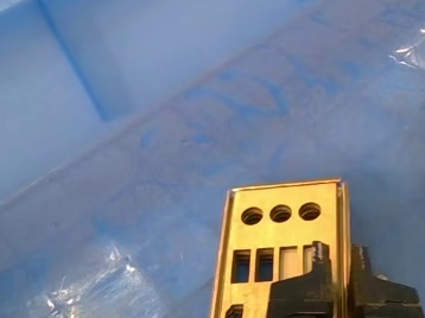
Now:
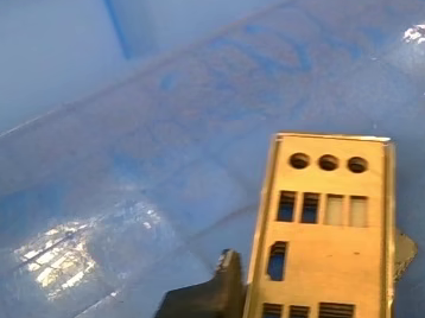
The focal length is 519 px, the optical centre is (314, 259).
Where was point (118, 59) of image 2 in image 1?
[96, 124]
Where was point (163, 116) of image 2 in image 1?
[144, 177]
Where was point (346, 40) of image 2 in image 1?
[322, 78]
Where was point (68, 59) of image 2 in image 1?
[45, 131]
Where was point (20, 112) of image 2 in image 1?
[4, 187]
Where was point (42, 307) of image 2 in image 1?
out of view
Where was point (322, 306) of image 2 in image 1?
out of view
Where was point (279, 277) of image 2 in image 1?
moved
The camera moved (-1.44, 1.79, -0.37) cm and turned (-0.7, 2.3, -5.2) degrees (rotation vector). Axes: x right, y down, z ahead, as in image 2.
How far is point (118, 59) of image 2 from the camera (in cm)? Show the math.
In image 1: (96, 124)
Lens distortion: small
With the camera's turn undone = (96, 124) rotated by (0.7, -2.3, 5.2) degrees = (84, 94)
Disparity in y = 94 − 59 = 35 px
Pixels from centre = 94 − 259 = -165 px
Depth = (focal length × move down − pixels from centre × move ahead) / disparity = (519 × 1.79 − (-165) × (-0.37)) / 35 = (929.01 − 61.05) / 35 = 867.96 / 35 = 24.8 cm
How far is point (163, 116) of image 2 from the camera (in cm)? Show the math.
In image 1: (144, 177)
Lens distortion: small
With the camera's turn undone = (144, 177) rotated by (0.7, -2.3, 5.2) degrees = (129, 153)
Disparity in y = 153 − 116 = 37 px
Pixels from centre = 153 − 259 = -106 px
Depth = (focal length × move down − pixels from centre × move ahead) / disparity = (519 × 1.79 − (-106) × (-0.37)) / 37 = (929.01 − 39.22) / 37 = 889.79 / 37 = 24.0 cm
